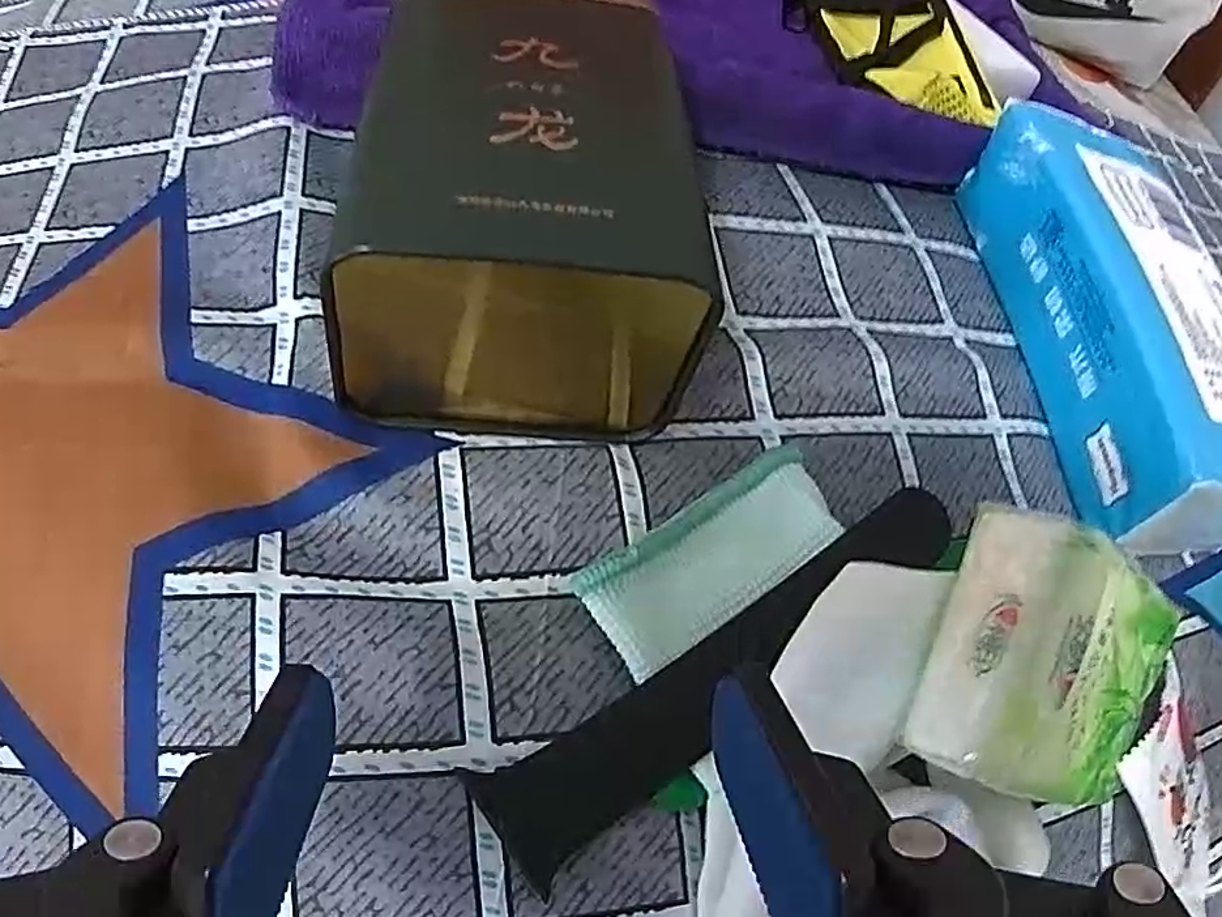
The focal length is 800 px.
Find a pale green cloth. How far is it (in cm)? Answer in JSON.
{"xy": [706, 564], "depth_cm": 18.1}
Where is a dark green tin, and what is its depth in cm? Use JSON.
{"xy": [525, 222], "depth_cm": 15.0}
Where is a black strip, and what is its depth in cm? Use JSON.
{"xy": [669, 719], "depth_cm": 16.2}
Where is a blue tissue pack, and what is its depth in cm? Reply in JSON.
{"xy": [1126, 299], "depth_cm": 19.0}
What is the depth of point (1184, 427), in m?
0.17
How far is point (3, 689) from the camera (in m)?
0.15
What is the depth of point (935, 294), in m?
0.25
